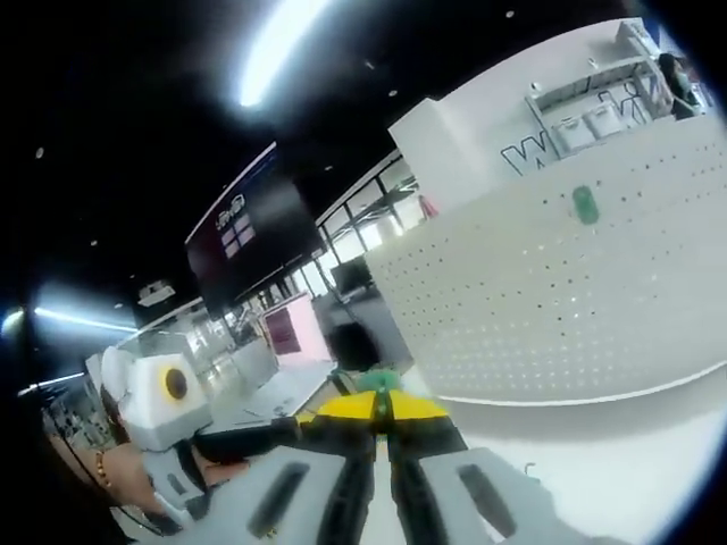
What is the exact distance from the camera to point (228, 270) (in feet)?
2.234

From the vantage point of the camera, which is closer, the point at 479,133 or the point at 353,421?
the point at 353,421

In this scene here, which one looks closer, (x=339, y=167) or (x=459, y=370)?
(x=459, y=370)

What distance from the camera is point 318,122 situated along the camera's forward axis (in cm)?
221.0

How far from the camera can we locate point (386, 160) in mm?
3734

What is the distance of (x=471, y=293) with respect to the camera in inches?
13.63

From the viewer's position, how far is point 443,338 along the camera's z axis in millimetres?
420

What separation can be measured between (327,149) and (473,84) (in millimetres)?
2055

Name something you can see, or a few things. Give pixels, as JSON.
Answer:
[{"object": "green hook", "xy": [381, 378]}]

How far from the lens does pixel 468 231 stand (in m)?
0.312

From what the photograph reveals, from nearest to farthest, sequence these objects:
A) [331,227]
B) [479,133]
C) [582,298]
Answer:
1. [582,298]
2. [479,133]
3. [331,227]

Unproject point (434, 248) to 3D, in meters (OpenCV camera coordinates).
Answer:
(0.086, -0.047, 0.362)

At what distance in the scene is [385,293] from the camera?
480mm

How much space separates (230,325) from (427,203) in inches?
183.91

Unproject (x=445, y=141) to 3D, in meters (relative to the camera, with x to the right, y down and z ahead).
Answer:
(0.762, -1.562, 2.345)

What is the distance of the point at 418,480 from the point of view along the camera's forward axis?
0.145 feet

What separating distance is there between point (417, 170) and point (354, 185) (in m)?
2.003

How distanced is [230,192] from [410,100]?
2645 mm
